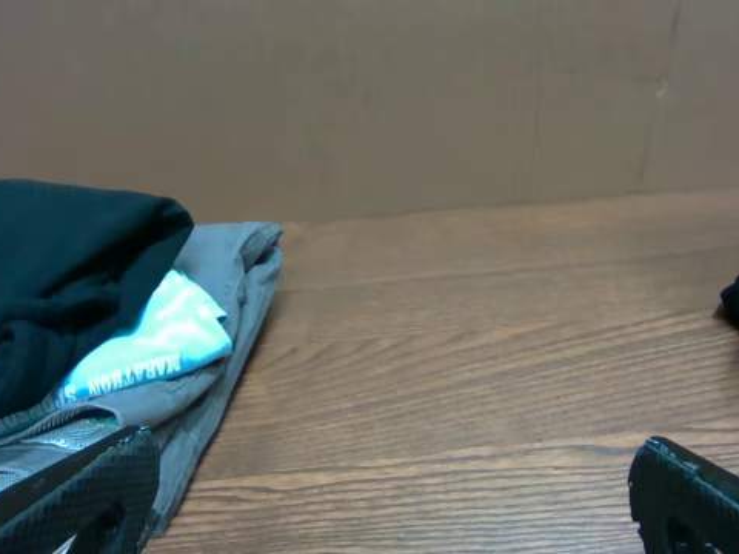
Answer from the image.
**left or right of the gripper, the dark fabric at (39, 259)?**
left

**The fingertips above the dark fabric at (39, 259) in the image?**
no

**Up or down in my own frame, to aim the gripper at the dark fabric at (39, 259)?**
down

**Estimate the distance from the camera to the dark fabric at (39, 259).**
0.282 meters

